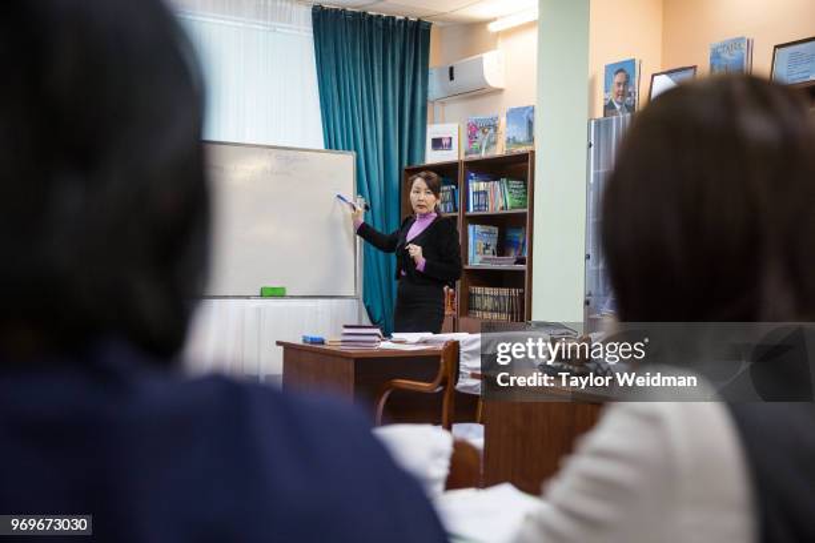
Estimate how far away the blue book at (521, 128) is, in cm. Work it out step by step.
Edges: (519, 106), (519, 149)
True span ≈ 33.4 cm
Apparent span = 149 - 106 = 43 px
Focal length ≈ 910 px
Distance = focal length × true span / apparent span = 910 × 33.4 / 43 = 706.8 cm
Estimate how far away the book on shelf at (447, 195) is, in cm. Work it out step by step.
Edges: (450, 179), (447, 213)
True span ≈ 27.9 cm
Apparent span = √((450 - 447)² + (213 - 179)²) = 34 px
Distance = focal length × true span / apparent span = 910 × 27.9 / 34 = 746.7 cm
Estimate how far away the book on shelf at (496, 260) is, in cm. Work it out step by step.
Edges: (480, 261), (516, 261)
True span ≈ 28.0 cm
Apparent span = 516 - 480 = 36 px
Distance = focal length × true span / apparent span = 910 × 28.0 / 36 = 707.8 cm
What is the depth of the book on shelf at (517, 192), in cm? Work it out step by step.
Edges: (517, 179), (517, 209)
True span ≈ 22.2 cm
Apparent span = 209 - 179 = 30 px
Distance = focal length × true span / apparent span = 910 × 22.2 / 30 = 673.4 cm
